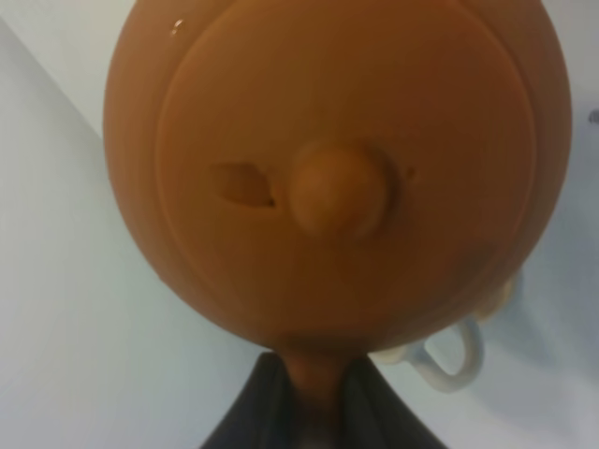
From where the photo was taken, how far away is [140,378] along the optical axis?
335 millimetres

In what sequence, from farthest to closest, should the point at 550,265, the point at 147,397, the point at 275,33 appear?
the point at 147,397, the point at 550,265, the point at 275,33

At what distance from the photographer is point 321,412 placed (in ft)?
0.32

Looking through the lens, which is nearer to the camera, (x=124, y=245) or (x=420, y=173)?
(x=420, y=173)

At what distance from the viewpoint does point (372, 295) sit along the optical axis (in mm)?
91

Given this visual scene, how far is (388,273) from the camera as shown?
0.09m

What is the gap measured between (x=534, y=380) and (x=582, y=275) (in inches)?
2.05

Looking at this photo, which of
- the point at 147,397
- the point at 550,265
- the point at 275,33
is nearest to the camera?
the point at 275,33

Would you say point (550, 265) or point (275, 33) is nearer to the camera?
point (275, 33)

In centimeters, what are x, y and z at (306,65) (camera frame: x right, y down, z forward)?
(0.0, -2.2, 7.8)

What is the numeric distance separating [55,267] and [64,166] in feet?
0.20

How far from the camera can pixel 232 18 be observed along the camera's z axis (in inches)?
3.05

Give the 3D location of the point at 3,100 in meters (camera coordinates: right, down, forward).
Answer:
(-0.182, -0.077, 0.347)

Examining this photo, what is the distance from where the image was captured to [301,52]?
0.253ft

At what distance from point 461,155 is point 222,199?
1.42 inches

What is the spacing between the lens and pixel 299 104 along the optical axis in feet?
0.26

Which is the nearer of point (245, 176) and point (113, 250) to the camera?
point (245, 176)

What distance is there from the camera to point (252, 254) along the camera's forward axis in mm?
89

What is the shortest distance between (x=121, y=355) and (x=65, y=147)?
0.13 metres

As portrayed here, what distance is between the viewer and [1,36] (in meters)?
0.34

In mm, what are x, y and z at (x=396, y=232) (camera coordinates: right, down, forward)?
(14, 1, 87)
